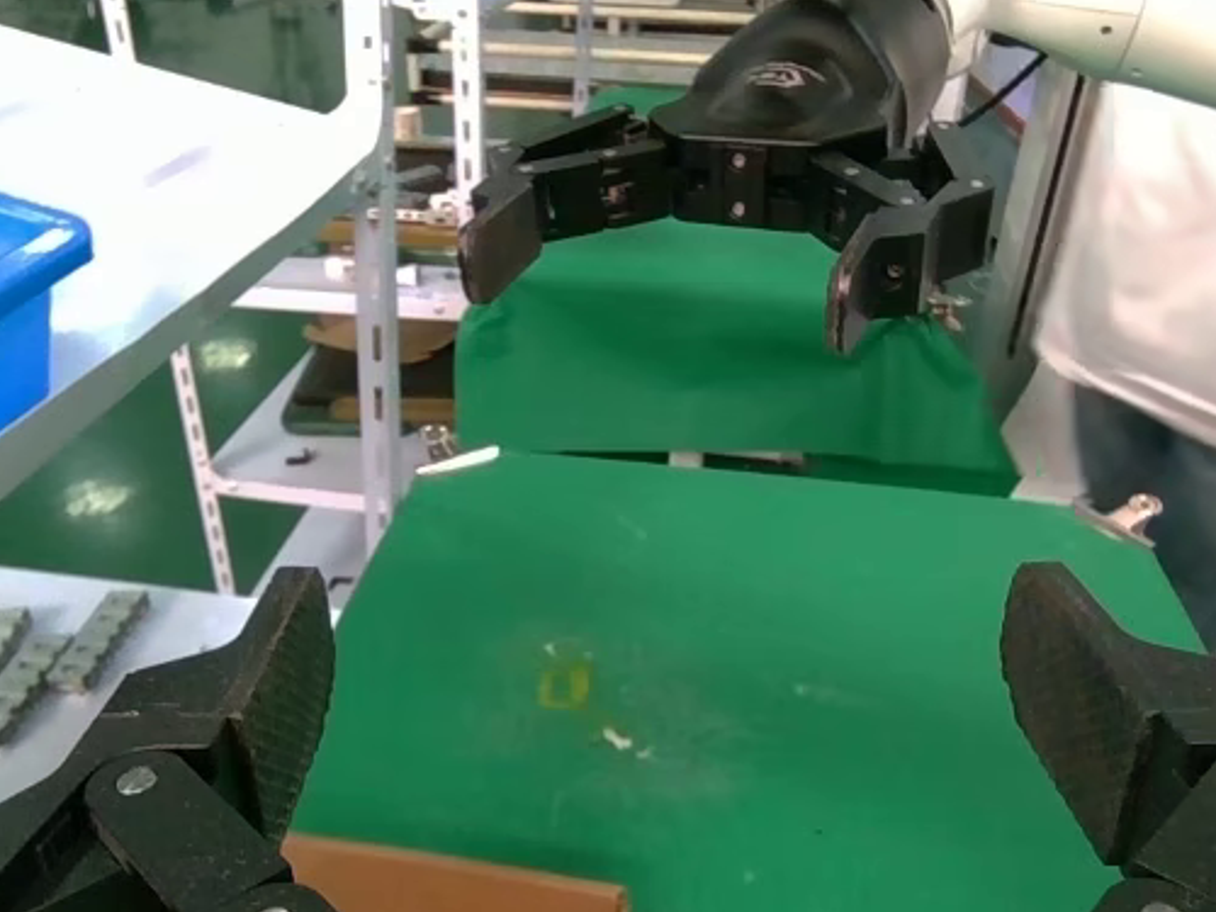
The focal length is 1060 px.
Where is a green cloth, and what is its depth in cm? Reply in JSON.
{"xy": [650, 344], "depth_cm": 134.8}
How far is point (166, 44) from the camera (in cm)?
420.8
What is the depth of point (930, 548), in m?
0.813
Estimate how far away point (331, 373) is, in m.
1.898
